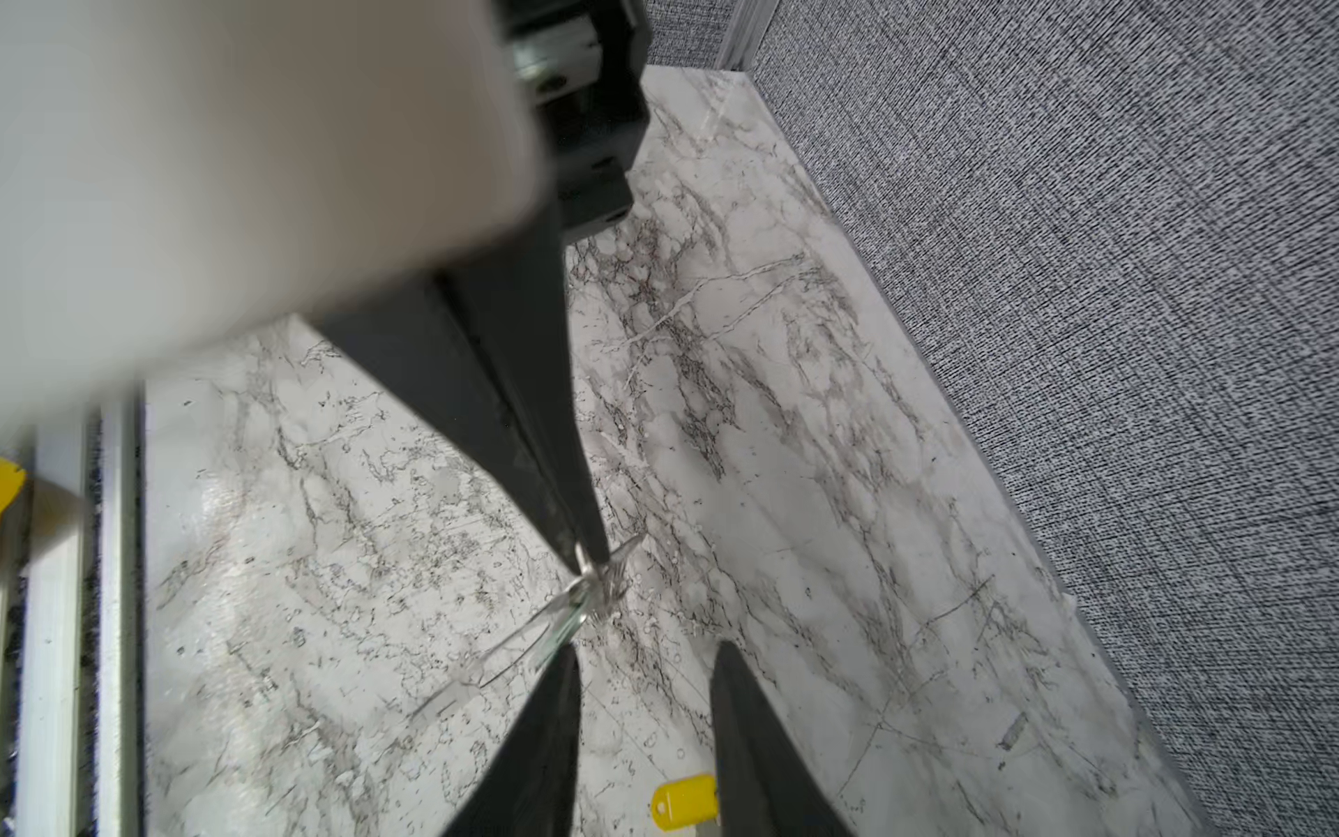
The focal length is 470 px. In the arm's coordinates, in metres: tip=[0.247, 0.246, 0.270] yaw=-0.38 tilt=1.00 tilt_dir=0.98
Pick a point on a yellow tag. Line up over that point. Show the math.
Yellow tag: pixel (684, 797)
Where the gripper would land: (525, 676)
Error right in the picture ≈ 0.108 m
Error up in the picture ≈ -0.066 m
Picture right, in the arm's axes = (cos(yaw), sin(yaw)) = (cos(-0.38), sin(-0.38)) = (0.929, -0.371)
Picture up, in the arm's axes = (-sin(yaw), cos(yaw)) = (0.371, 0.929)
Move = error right × picture right + error up × picture up = 0.108 × (0.929, -0.371) + (-0.066) × (0.371, 0.929) = (0.076, -0.101) m
Goal = tip + move = (0.247, 0.246) + (0.076, -0.101) = (0.323, 0.145) m
Length of the move = √(0.076² + (-0.101)²) = 0.126 m
Lined up before the move (within 0.02 m)? 0.126 ≥ 0.02, so no
